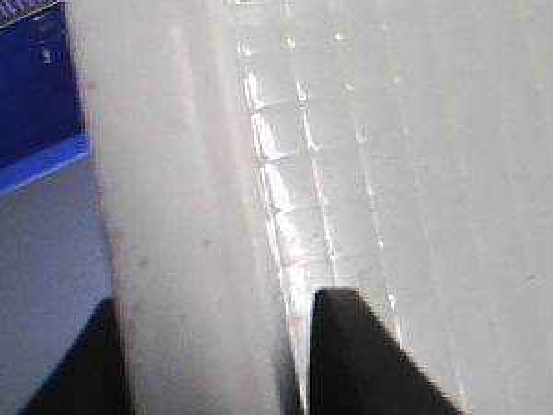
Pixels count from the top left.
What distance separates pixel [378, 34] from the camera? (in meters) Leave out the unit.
0.301
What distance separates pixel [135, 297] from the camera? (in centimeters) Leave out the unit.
8.6
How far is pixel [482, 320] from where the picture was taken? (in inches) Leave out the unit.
12.3
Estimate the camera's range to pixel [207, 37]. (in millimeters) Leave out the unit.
89
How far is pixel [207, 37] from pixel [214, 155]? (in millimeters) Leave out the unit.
12
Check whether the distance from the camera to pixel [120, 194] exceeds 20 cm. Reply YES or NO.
NO.
